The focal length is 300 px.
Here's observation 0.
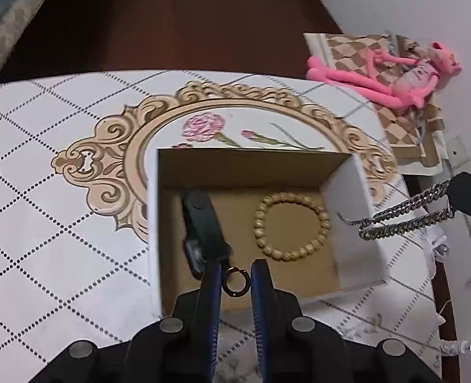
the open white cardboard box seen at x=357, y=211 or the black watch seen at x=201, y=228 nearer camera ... The black watch.
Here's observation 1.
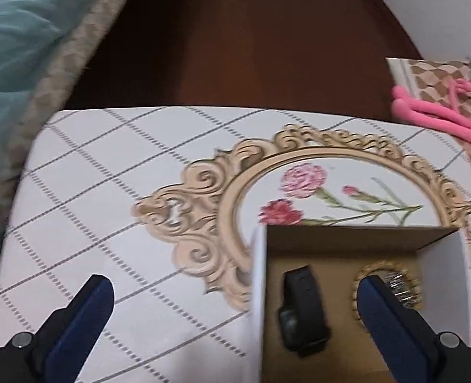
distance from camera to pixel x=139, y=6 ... 115 centimetres.
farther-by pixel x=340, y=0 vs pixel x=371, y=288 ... 118 centimetres.
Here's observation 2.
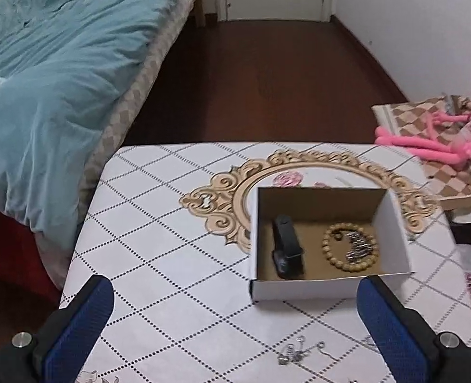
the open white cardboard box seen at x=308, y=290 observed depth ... 30 centimetres.
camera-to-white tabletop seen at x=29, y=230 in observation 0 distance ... 22 centimetres.
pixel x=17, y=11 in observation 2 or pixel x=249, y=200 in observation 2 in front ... Pixel x=249, y=200 in observation 2.
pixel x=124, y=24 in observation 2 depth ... 66 centimetres.
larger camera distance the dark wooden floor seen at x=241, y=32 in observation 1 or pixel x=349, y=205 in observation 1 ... The dark wooden floor seen at x=241, y=32 in observation 1.
